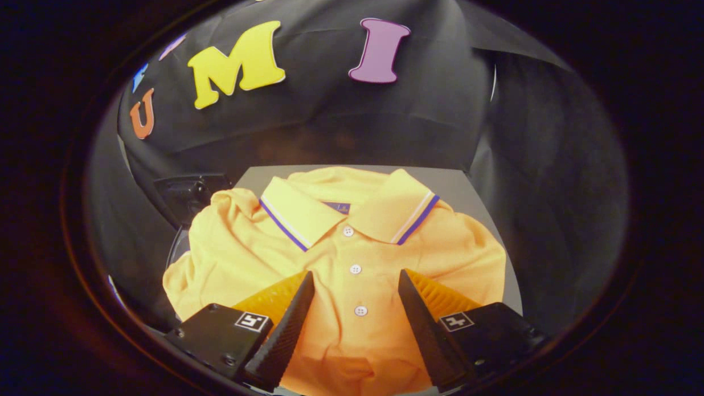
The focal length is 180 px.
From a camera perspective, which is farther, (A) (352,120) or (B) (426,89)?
(A) (352,120)

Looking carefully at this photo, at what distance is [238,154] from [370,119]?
1.649 ft

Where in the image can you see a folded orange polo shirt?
[338, 251]

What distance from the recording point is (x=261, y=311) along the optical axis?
0.224 feet

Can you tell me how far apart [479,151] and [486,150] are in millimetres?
27

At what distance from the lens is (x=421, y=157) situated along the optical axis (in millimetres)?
592

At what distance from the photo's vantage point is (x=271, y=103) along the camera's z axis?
45.9 centimetres

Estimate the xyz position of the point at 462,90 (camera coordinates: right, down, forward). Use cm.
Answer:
(31.2, -36.3, 36.3)

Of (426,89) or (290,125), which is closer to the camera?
(426,89)

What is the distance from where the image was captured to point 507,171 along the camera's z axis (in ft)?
1.221

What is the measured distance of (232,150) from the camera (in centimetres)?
56.7

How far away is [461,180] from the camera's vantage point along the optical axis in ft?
0.742

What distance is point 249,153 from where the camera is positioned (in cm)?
59.1

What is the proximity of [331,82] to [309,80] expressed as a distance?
6.7 cm

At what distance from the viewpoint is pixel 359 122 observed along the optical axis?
54.7 centimetres

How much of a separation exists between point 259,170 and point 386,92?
444 mm

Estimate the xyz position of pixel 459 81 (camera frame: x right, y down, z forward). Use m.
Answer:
(0.301, -0.388, 0.347)

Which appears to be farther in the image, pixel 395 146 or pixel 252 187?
pixel 395 146
